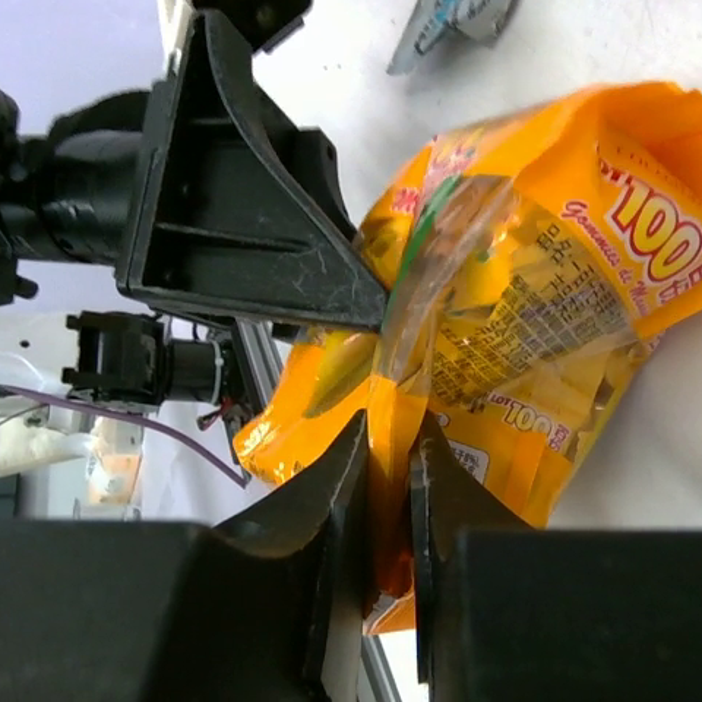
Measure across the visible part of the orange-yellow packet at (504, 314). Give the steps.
True size ~ 10.6 cm
Edge pixels: (377, 203), (613, 409)
Apparent size = sqrt((613 - 377)**2 + (409 - 203)**2) = 313 px
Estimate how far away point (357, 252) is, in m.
0.181
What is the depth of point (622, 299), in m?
0.151
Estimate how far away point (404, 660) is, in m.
0.300
